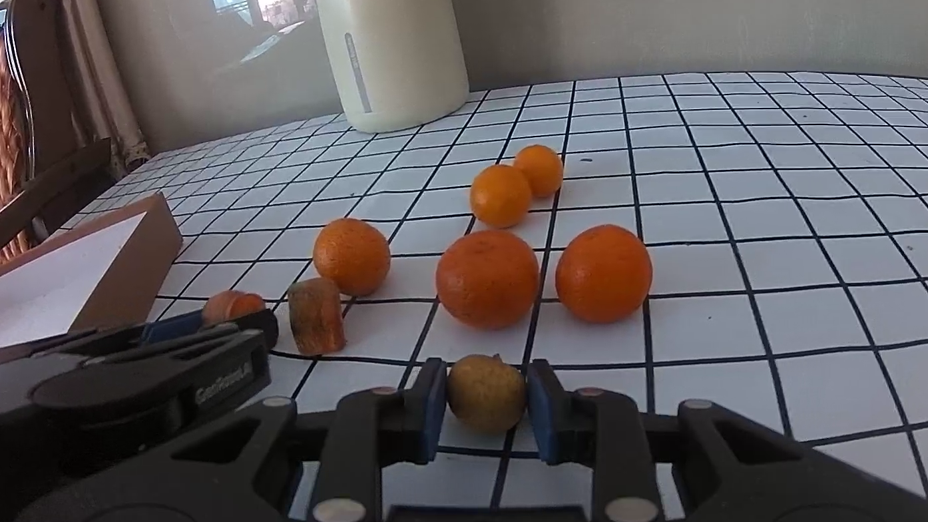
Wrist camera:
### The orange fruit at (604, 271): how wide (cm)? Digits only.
3.9

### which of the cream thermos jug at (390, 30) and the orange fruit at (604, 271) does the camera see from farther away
cream thermos jug

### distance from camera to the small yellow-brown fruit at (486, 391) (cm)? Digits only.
13.0

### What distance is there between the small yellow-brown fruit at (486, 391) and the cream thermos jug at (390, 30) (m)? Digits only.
0.384

